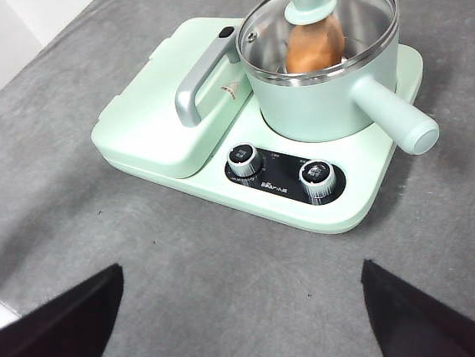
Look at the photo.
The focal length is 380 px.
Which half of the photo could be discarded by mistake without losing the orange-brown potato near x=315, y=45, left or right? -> left
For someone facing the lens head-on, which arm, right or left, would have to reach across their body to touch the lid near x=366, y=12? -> right
